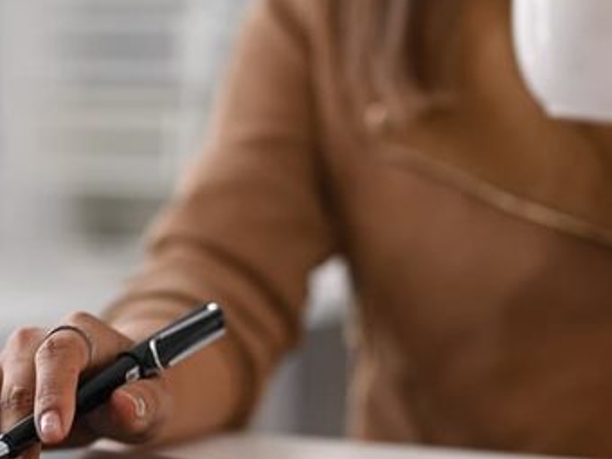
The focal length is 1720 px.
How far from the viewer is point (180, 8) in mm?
3097

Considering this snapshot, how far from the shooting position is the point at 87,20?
316 cm

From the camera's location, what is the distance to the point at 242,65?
138 cm

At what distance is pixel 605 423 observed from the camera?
1289mm

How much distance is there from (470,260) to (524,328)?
6cm

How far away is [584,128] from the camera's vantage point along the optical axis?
1.29 m

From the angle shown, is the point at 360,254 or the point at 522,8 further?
the point at 360,254

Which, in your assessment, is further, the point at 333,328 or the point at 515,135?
the point at 333,328

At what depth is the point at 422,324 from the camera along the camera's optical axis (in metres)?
1.32

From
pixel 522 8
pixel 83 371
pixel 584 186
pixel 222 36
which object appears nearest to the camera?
pixel 83 371

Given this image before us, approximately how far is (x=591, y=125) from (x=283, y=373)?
107 centimetres

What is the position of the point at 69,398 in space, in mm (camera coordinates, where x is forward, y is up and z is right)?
(766, -75, -106)

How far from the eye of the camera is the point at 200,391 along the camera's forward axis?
102 cm

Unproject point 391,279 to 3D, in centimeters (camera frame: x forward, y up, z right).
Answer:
(133, -4, 7)

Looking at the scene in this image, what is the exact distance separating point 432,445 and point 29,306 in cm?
72

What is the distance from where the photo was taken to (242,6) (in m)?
3.24

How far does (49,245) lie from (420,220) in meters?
1.85

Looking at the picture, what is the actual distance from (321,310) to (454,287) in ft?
2.92

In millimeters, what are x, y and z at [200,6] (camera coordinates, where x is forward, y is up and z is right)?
(3063, 398, -188)

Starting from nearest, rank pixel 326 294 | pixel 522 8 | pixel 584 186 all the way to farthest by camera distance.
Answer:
pixel 522 8
pixel 584 186
pixel 326 294

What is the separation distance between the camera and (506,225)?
1.29 m

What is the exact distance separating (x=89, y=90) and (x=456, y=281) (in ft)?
6.37

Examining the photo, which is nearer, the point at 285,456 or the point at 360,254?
the point at 285,456
